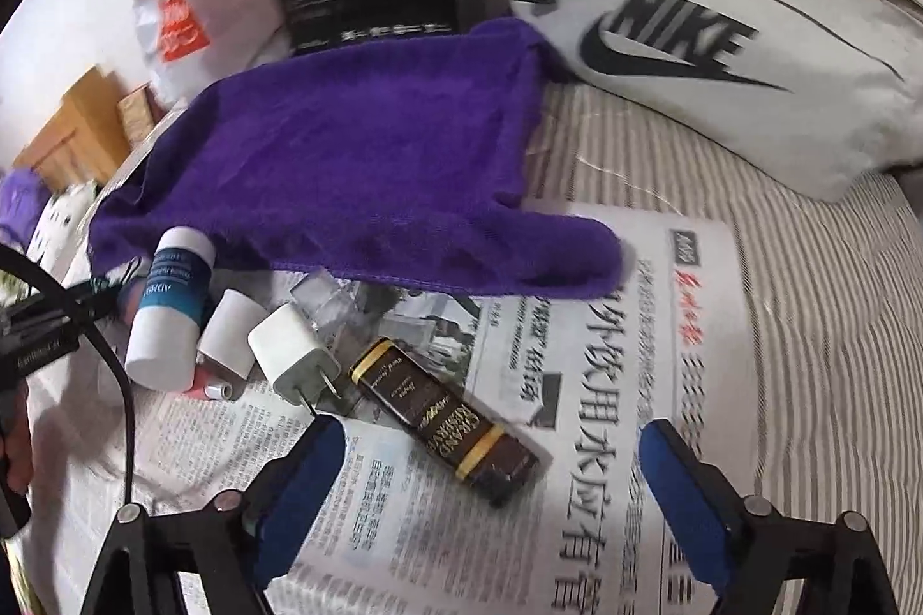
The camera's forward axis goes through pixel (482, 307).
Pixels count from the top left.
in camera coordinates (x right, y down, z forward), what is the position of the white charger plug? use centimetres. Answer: -7.4, 1.6, 13.3
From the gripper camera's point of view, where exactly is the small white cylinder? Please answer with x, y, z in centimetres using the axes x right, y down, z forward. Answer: -11.2, 1.0, 14.1
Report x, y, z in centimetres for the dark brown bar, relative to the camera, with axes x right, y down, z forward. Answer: -1.5, 3.7, 13.3
